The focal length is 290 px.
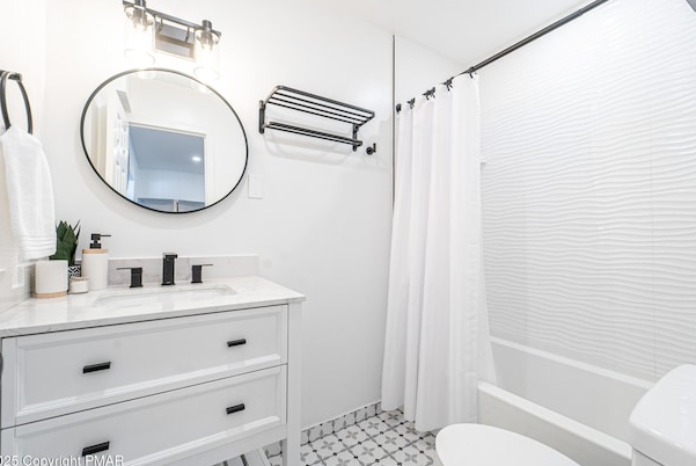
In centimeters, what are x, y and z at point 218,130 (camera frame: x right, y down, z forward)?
(-61, -48, 138)

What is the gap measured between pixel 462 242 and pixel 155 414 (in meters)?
1.36

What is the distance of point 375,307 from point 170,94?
1550 millimetres

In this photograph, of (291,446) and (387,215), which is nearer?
(291,446)

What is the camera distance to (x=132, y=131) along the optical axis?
1.23 metres

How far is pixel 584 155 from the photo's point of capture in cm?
169

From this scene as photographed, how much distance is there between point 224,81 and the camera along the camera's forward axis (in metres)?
1.40

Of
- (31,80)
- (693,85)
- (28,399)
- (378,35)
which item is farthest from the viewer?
(378,35)

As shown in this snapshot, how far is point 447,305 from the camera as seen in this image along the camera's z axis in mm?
1540

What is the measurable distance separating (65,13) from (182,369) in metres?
1.38

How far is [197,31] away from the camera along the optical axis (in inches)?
50.3

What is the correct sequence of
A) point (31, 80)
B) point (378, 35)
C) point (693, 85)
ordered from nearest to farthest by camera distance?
point (31, 80) < point (693, 85) < point (378, 35)

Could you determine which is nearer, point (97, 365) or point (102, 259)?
point (97, 365)

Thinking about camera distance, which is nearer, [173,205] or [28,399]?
[28,399]

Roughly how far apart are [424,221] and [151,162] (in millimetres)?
1382

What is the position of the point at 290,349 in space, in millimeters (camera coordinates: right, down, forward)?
(-202, 407, 1023)

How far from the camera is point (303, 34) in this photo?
1.63m

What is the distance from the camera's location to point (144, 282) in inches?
47.3

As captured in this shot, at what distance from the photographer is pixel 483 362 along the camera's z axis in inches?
57.3

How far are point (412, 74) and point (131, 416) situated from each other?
2.27m

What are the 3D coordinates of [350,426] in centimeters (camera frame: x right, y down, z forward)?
(1, 114, 173)

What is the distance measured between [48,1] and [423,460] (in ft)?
8.21

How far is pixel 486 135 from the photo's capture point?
220cm
